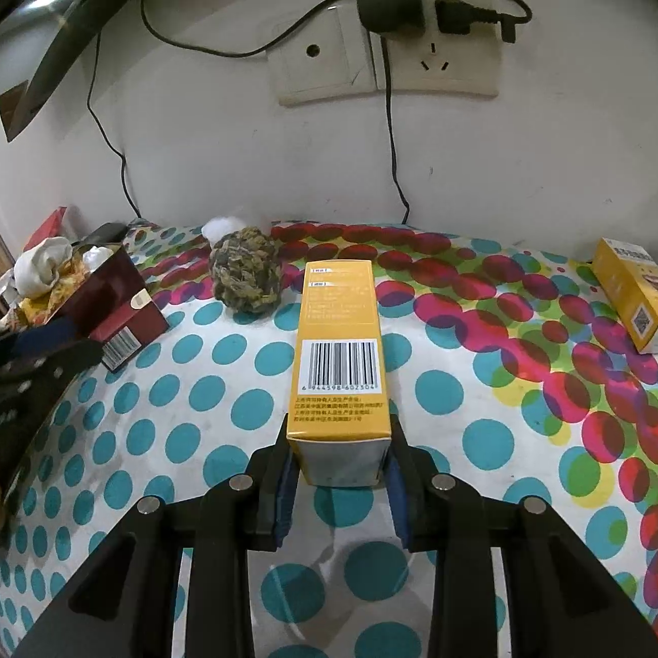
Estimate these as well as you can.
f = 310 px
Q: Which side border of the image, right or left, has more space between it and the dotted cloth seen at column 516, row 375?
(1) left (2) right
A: 1
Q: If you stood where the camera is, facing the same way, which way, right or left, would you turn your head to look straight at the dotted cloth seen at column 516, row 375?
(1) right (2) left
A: 1
